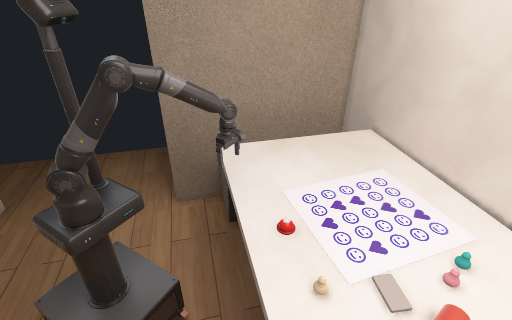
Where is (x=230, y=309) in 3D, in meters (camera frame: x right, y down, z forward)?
(-0.147, 0.862, 1.653)

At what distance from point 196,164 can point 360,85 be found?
55.72 inches

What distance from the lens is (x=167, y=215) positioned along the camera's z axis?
2.329 metres

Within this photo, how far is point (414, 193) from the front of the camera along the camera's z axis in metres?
1.418

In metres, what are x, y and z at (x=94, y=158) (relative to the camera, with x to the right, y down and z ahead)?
(-0.688, -0.006, 1.220)

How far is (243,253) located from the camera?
200.1 cm

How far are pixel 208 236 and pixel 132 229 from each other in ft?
1.952

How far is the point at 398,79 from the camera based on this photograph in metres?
1.769

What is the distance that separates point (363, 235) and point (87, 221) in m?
1.081

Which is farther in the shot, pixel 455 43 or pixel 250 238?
pixel 455 43

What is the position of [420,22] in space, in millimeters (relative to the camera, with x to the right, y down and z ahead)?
(894, -748, 1558)

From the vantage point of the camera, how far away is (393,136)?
1874 mm

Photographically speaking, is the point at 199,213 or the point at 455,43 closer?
the point at 455,43

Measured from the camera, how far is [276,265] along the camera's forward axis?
1.050 m

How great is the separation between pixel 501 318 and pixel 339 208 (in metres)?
0.632

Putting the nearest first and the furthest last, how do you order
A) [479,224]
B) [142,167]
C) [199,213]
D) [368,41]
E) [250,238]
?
[250,238]
[479,224]
[368,41]
[199,213]
[142,167]

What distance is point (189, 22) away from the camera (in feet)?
5.915

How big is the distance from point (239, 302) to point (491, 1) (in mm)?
1915

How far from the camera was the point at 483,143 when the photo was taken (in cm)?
130.0

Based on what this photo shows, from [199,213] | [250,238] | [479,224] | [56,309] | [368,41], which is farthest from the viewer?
[199,213]

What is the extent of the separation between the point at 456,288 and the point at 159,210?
6.705ft

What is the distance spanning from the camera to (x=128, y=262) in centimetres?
156.7

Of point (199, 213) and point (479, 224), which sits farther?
point (199, 213)
